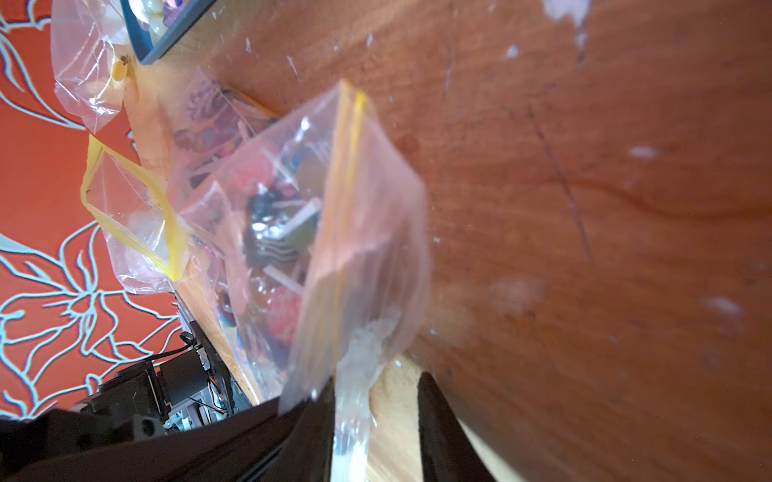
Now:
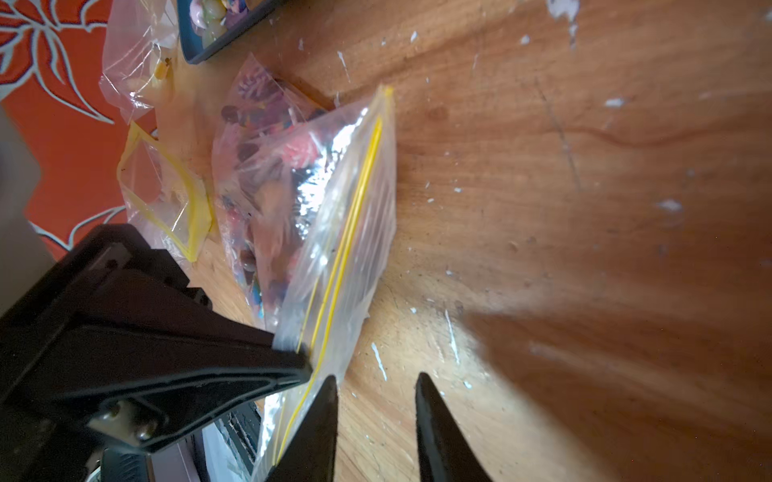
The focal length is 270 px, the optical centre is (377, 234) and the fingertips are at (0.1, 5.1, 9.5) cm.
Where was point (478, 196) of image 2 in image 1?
[461, 251]
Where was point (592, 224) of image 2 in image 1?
[610, 310]
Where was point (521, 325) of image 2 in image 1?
[520, 408]
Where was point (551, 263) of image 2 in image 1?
[554, 346]
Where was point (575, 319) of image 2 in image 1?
[587, 418]
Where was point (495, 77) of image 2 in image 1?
[475, 102]
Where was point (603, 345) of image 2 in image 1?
[624, 456]
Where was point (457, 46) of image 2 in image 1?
[424, 57]
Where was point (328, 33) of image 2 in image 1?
[275, 33]
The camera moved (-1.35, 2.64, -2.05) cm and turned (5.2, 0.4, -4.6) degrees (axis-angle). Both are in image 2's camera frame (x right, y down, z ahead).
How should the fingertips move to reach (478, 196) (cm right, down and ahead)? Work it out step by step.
Same point in image 1: (461, 251)
Lens distortion: small
With the camera's turn undone = (461, 251) rotated by (-5.2, -0.4, 4.6) degrees = (457, 282)
Disparity in y = 282 − 196 = 86 px
Pixels from centre = 282 − 234 = 48 px
Depth = (focal length × move down − pixels from centre × move ahead) / disparity = (270 × 2.64 − 48 × (-2.05)) / 86 = (712.8 − (-98.4)) / 86 = 811.2 / 86 = 9.4 cm
Right of the camera = (x − centre x) × depth / focal length = (478 − 377) × 9.4 / 270 = 3.5 cm
Down from the camera = (y − centre y) × depth / focal length = (196 − 234) × 9.4 / 270 = -1.3 cm
Offset = (right, down, depth) − fingertips = (3.5, -1.3, 9.4) − (0.1, 5.1, 9.5) = (3.4, -6.4, -0.1) cm
Between the fingers? no
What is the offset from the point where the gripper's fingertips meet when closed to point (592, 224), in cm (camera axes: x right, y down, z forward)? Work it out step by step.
Same point in image 1: (610, 310)
Lens distortion: small
With the camera's turn undone = (610, 310) rotated by (-5.2, -0.4, 4.6) degrees = (606, 356)
Disparity in y = 356 − 224 = 132 px
Pixels from centre = 356 − 234 = 122 px
Depth = (focal length × move down − pixels from centre × move ahead) / disparity = (270 × 2.64 − 122 × (-2.05)) / 132 = (712.8 − (-250.1)) / 132 = 962.9 / 132 = 7.3 cm
Right of the camera = (x − centre x) × depth / focal length = (592 − 377) × 7.3 / 270 = 5.8 cm
Down from the camera = (y − centre y) × depth / focal length = (224 − 234) × 7.3 / 270 = -0.3 cm
Offset = (right, down, depth) − fingertips = (5.8, -0.3, 7.3) − (0.1, 5.1, 9.5) = (5.7, -5.4, -2.2) cm
Between the fingers? no
